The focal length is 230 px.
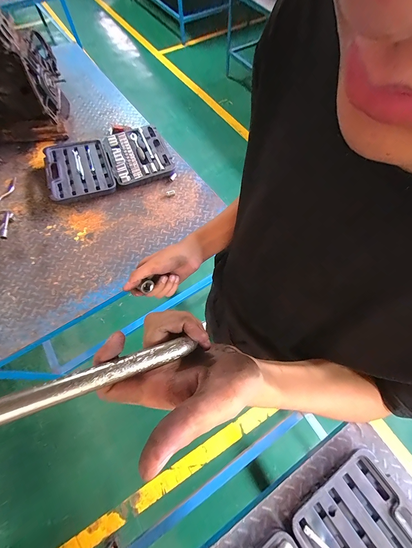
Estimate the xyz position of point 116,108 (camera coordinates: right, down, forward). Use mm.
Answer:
(-573, -1066, 1494)

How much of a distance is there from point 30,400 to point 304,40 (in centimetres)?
36.0

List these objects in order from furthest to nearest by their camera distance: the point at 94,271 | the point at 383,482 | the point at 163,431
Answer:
1. the point at 94,271
2. the point at 383,482
3. the point at 163,431

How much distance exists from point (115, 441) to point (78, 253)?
1035 mm

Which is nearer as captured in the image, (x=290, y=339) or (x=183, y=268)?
(x=290, y=339)

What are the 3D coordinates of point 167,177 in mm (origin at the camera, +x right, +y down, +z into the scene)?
(-191, -474, 1137)

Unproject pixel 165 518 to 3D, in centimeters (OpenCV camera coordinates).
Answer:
(-16.2, 97.2, 92.3)

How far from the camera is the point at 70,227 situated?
3.354 feet

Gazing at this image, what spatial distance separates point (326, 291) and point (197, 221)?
2.652 feet

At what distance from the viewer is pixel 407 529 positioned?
582mm

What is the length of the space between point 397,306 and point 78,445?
1.623 metres

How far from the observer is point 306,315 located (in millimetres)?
303

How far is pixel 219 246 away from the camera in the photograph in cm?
44.4

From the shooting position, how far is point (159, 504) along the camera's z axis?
1.115m

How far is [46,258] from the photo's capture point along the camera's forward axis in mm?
951

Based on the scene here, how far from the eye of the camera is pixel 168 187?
1.108m

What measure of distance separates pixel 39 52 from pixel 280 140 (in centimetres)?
174.6

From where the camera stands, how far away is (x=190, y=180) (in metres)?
1.140

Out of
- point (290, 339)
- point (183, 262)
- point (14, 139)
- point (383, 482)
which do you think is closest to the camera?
point (290, 339)

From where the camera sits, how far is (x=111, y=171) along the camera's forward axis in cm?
112.6

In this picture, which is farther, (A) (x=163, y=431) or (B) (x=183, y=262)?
(B) (x=183, y=262)

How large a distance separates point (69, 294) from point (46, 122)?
108.5 cm

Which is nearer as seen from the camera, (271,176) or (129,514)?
(271,176)
